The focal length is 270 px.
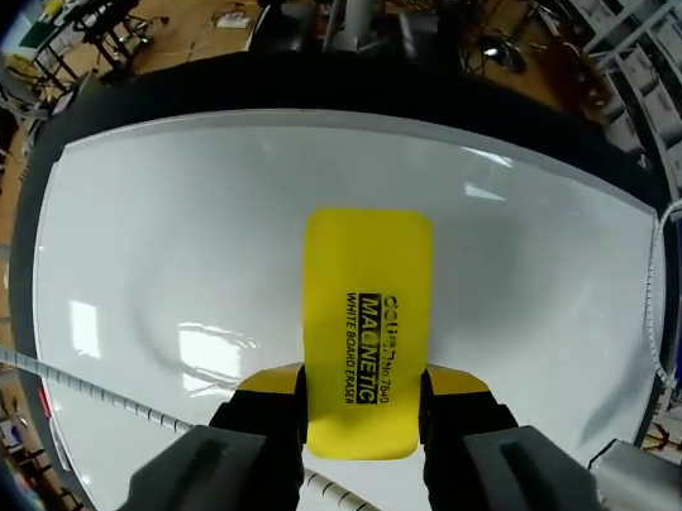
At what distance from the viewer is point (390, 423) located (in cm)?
8.7

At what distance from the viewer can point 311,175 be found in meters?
0.170

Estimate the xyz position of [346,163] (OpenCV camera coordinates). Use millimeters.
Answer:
(3, -61, 172)

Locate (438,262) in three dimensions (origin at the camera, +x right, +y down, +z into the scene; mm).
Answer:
(63, 5, 166)

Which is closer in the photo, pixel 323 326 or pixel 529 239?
pixel 323 326

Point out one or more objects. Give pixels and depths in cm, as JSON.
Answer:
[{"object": "whiteboard", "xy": [181, 247], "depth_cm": 16.3}, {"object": "yellow eraser", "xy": [368, 302], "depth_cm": 9.0}]

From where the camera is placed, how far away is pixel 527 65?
1076 millimetres

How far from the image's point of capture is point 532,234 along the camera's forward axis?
0.170 meters

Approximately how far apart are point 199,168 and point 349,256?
0.486 feet

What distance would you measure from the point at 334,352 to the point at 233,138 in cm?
16.5

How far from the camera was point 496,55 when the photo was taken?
40.83 inches

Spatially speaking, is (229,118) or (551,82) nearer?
(229,118)

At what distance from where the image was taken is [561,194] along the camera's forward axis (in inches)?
6.91

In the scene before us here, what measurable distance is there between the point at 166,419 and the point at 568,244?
36.5cm

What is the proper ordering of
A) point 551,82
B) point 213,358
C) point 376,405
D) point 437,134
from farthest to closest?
point 551,82
point 437,134
point 213,358
point 376,405

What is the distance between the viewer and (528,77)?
1066mm

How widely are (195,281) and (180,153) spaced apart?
3.96 inches

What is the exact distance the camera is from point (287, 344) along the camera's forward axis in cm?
15.8
